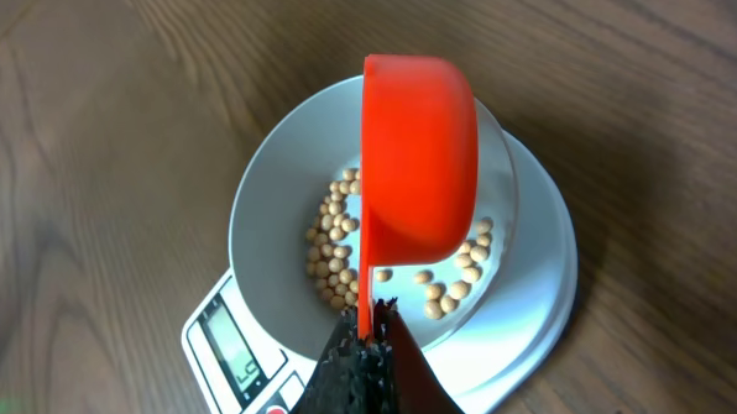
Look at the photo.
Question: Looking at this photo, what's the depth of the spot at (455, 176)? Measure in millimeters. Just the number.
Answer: 96

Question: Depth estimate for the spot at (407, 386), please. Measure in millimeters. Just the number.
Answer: 63

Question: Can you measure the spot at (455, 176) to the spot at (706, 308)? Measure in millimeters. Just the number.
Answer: 150

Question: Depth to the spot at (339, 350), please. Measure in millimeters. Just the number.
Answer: 81

